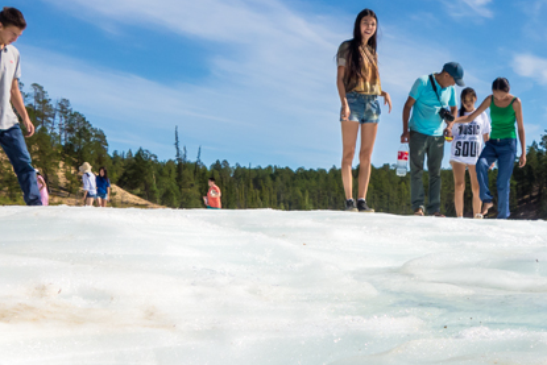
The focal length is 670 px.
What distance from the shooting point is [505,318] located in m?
2.20

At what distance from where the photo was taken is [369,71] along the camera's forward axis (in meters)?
6.52

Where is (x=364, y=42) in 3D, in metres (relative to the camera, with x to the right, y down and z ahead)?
(0.90, -1.33, 6.60)

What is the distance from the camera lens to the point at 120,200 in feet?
229

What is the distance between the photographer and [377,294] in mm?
2532

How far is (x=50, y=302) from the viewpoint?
223 cm

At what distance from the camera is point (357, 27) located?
658 centimetres

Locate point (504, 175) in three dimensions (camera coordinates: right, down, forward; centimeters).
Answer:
(267, -8, 753)

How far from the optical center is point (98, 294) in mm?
2305

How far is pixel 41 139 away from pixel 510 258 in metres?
78.8

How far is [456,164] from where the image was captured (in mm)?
7905

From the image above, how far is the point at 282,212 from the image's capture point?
14.8 feet

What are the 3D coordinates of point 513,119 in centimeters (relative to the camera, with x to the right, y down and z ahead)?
(276, -73, 754)
